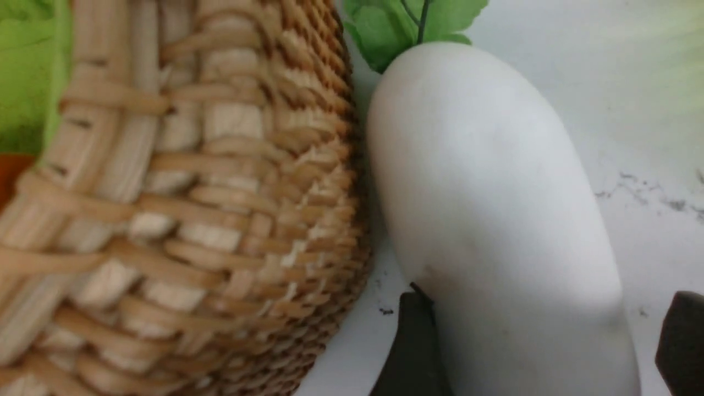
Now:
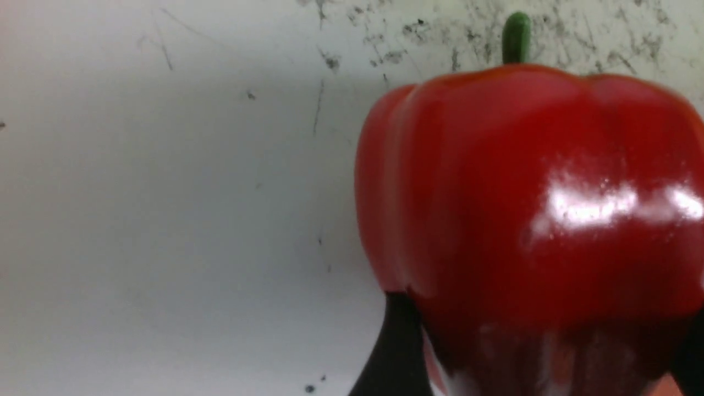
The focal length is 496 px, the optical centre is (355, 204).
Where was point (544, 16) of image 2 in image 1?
out of view
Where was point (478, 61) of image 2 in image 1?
out of view
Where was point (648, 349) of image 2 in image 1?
moved
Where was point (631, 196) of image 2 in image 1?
out of view
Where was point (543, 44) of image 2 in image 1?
out of view
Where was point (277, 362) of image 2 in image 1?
out of view
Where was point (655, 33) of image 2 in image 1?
out of view
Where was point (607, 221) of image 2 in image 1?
out of view
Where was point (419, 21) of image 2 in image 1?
out of view
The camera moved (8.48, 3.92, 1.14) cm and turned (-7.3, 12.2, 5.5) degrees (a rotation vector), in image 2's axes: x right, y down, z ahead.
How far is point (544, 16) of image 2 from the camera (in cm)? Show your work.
Same point in image 1: out of view, so can't triangulate
Depth: about 16.0 cm
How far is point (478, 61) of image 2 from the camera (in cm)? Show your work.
Same point in image 1: out of view, so can't triangulate
Depth: about 15.7 cm
